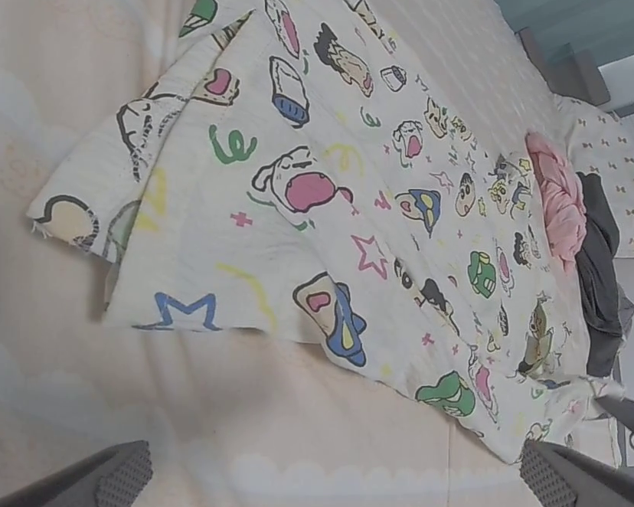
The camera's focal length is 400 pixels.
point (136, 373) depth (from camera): 12 cm
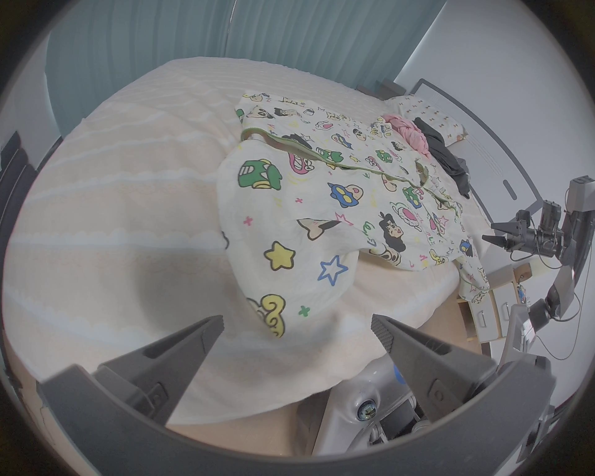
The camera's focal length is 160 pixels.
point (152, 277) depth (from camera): 9 cm
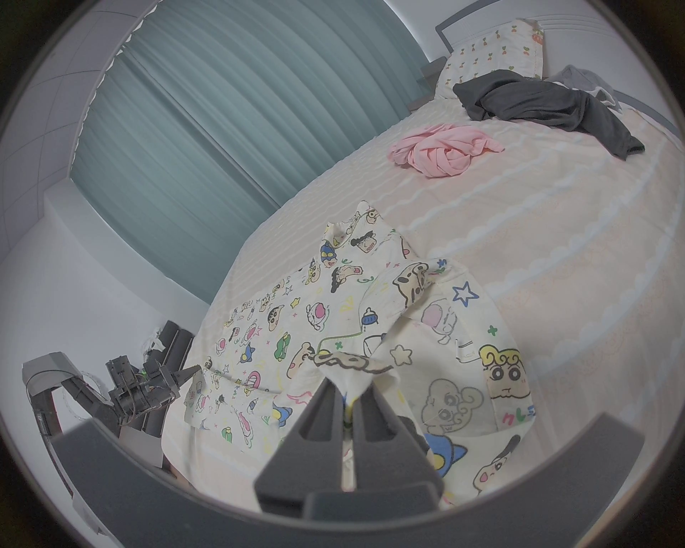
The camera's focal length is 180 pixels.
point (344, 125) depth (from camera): 108 cm
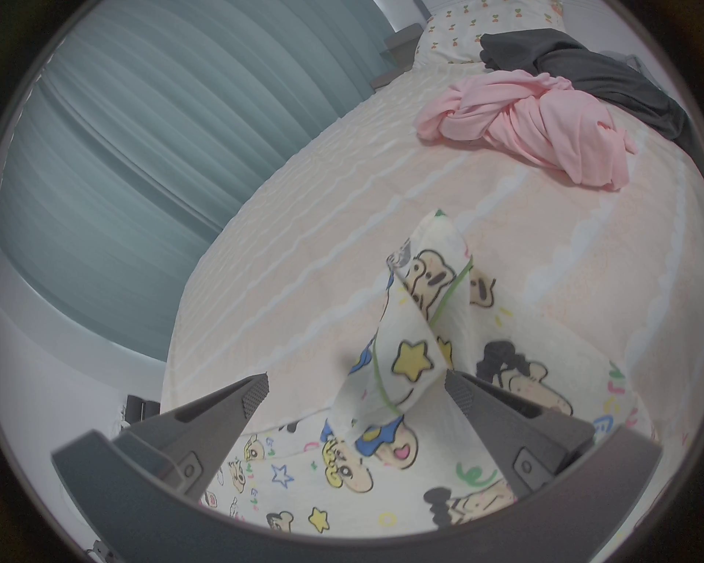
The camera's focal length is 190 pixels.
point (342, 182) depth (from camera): 30 cm
